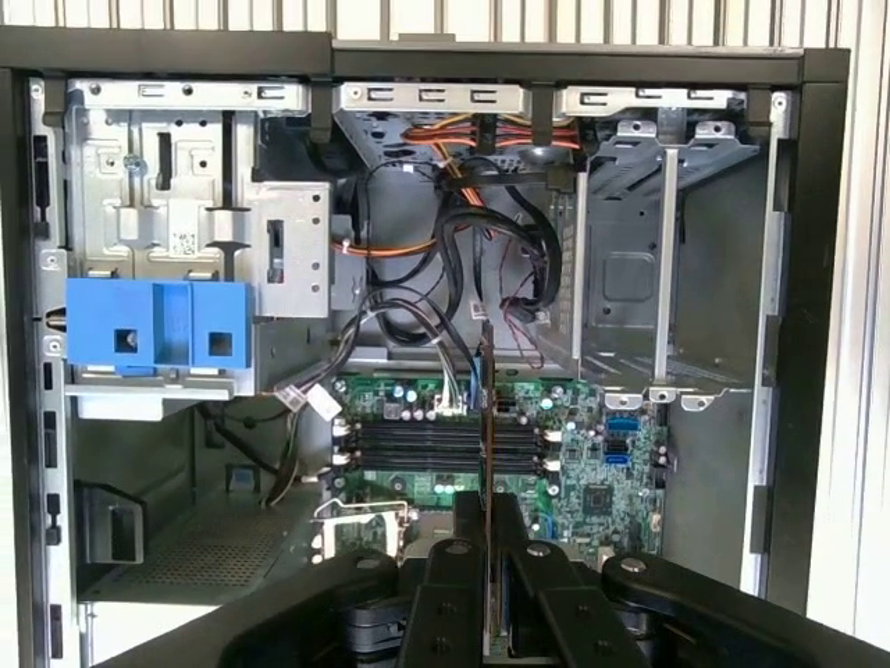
Is a small leftward camera yaw a good way to centre the blue drive bracket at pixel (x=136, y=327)?
Yes.
Could the gripper sweep through the whole left half of the photo and hit the part of the motherboard at pixel (x=586, y=466)?
No.
Would the right arm have the shorter reach to the blue drive bracket, if arms stood at the photo's left and right edges?
No.
